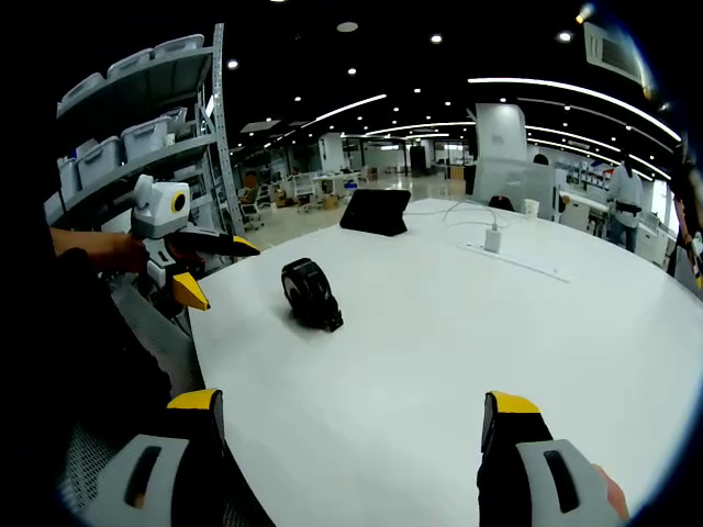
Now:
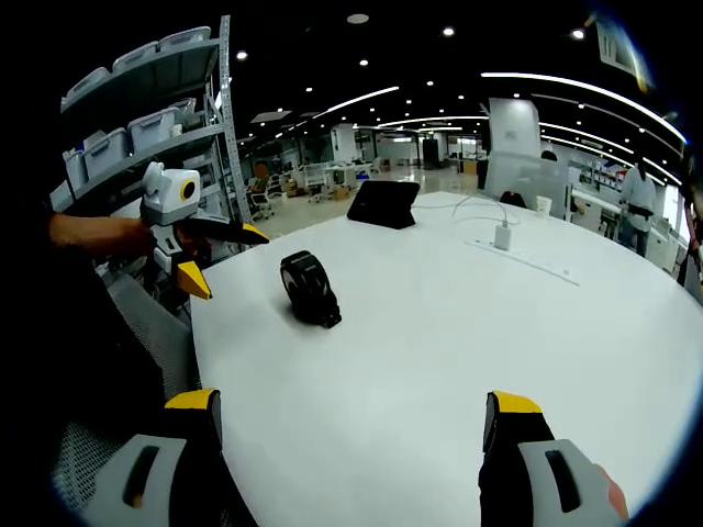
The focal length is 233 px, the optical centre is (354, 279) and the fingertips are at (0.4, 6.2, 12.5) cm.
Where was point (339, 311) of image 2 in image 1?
[340, 315]
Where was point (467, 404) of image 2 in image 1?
[465, 406]
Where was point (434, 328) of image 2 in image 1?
[432, 328]
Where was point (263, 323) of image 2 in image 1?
[263, 328]
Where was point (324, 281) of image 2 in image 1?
[326, 286]
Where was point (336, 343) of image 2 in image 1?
[337, 346]
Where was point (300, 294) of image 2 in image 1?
[302, 300]
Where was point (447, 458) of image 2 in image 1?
[445, 459]
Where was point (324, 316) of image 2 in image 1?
[326, 320]
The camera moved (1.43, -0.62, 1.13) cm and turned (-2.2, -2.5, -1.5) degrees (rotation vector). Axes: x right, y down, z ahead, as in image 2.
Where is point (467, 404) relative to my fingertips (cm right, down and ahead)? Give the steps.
In image 1: (465, 406)
Lens distortion: too large to triangulate
Estimated depth ≈ 18.1 cm
Right of the camera ≈ 10.8 cm
Down from the camera ≈ 12.0 cm
From the fingertips = (right, down, depth) - fingertips = (10.8, 12.0, 18.1) - (0.4, 6.2, 12.5) = (10.4, 5.8, 5.6) cm
Is that point where the fingertips would close? no
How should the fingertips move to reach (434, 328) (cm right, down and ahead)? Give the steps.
In image 1: (432, 328)
Lens distortion: small
Without the rotation = (432, 328) rotated by (2.2, 2.5, 1.5) degrees = (442, 322)
Disparity in x = 442 - 434 = 8 px, too small to triangulate
Estimated depth ≈ 27.9 cm
Right of the camera ≈ 10.1 cm
Down from the camera ≈ 6.3 cm
From the fingertips = (right, down, depth) - fingertips = (10.1, 6.3, 27.9) - (0.4, 6.2, 12.5) = (9.7, 0.1, 15.4) cm
Is that point where the fingertips would close? no
